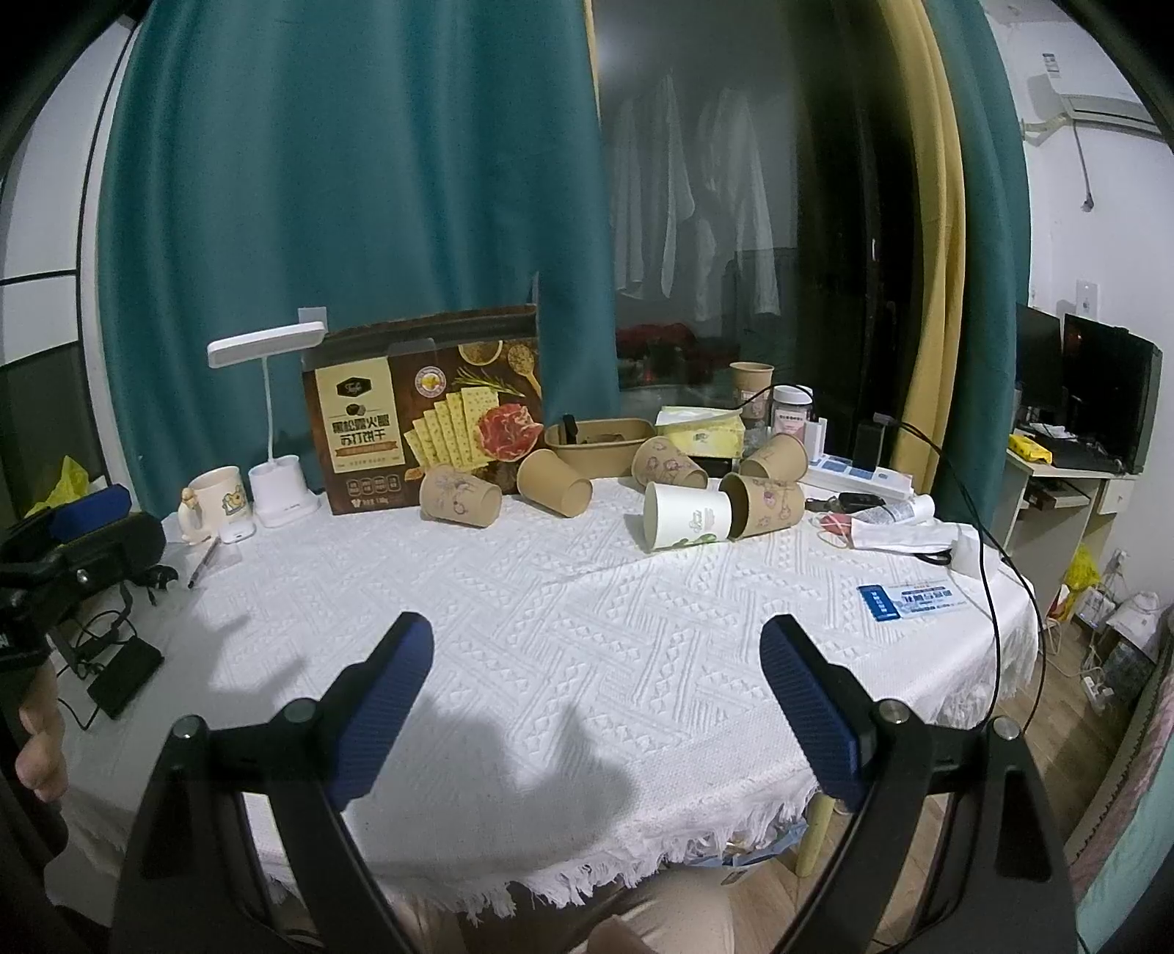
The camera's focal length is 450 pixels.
How many millimeters is the white desk lamp from the camera along each axis? The axes are x right, y down, z forward; give signed x, y, z.
-485, 11, 585
Hey, could you tell me where the cream ceramic mug sits relative to the gripper camera? Give me x, y, z in millimeters, with the axes defined as x right, y down, z forward.
-574, 11, 501
